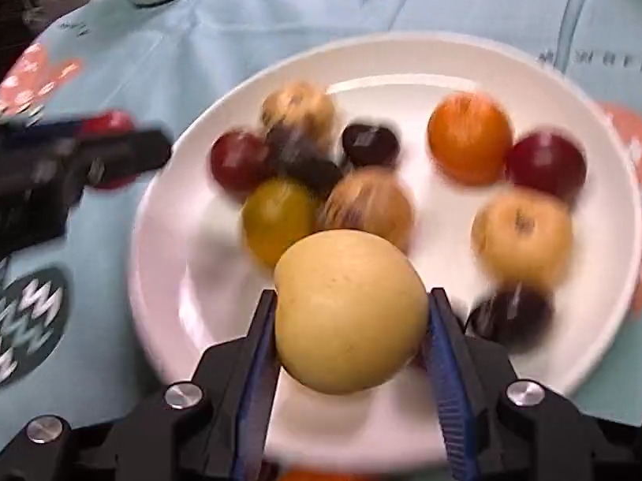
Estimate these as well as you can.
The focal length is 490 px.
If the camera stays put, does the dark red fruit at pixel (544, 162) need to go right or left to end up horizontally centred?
left

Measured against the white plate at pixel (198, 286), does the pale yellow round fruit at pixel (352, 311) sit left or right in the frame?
right

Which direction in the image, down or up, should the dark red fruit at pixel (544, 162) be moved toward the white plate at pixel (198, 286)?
down

